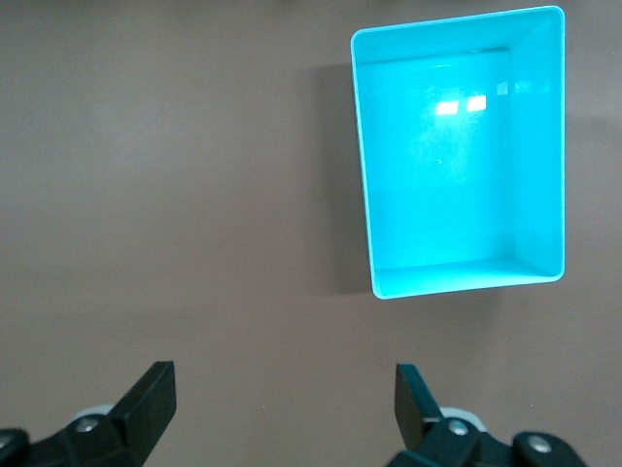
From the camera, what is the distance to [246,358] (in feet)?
1.970

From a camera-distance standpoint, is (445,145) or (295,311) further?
(295,311)

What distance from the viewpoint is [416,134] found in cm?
53.8

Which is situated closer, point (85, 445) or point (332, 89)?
point (85, 445)

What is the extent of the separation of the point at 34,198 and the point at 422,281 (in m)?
0.585

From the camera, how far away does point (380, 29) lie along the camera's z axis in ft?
1.405

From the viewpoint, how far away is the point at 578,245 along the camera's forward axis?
0.560m

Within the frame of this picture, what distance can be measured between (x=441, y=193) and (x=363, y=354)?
10.89 inches

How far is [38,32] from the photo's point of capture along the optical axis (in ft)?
1.728

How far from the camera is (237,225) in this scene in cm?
56.6

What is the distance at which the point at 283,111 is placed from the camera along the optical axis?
53.8cm

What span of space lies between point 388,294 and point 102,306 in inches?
17.52

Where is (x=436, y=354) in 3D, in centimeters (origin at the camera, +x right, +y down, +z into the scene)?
(19.5, 18.9, 59.3)

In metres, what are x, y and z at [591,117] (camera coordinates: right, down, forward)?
(0.396, -0.168, 0.530)

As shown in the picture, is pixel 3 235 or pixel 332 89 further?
pixel 3 235

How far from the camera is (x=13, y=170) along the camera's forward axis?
559 millimetres

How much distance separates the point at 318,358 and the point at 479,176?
0.370m

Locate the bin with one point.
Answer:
(368, 195)
